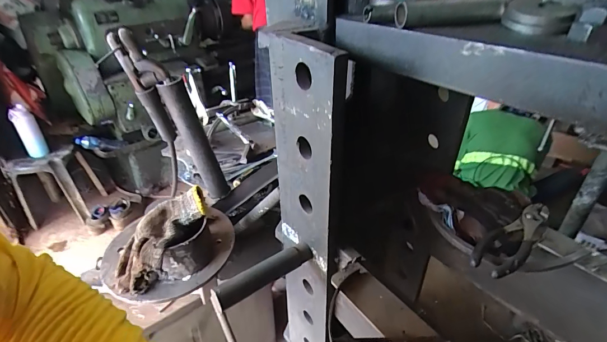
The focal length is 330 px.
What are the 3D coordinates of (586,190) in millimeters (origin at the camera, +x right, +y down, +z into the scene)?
(796, 54, 931)

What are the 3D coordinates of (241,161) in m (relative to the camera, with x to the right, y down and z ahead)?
(-0.178, -0.028, 0.950)

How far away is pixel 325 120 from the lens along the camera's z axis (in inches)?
14.60

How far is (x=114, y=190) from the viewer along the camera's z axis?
223.3 centimetres

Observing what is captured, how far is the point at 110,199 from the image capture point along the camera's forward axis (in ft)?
6.986

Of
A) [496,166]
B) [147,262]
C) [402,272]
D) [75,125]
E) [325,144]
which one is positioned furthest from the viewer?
[75,125]

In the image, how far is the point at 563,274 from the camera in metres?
0.502

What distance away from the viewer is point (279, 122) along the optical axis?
457mm

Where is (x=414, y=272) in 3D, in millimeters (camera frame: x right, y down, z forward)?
(270, 248, 807)

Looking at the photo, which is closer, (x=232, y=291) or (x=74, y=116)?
(x=232, y=291)

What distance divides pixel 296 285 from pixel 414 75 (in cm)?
43.1

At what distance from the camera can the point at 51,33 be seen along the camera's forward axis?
5.343 ft

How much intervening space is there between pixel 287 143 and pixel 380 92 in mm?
234

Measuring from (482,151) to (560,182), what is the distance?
0.371 m

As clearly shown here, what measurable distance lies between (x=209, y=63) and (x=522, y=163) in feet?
5.700

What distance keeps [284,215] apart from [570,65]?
1.359ft

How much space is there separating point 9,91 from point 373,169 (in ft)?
6.986

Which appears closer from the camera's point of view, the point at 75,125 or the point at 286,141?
the point at 286,141

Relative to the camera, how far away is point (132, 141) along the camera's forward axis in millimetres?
2088

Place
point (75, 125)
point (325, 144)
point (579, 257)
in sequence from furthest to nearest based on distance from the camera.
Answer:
1. point (75, 125)
2. point (579, 257)
3. point (325, 144)

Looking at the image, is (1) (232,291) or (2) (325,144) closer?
(2) (325,144)

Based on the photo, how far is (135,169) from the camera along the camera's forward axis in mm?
2167

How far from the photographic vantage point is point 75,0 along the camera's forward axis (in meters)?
1.606
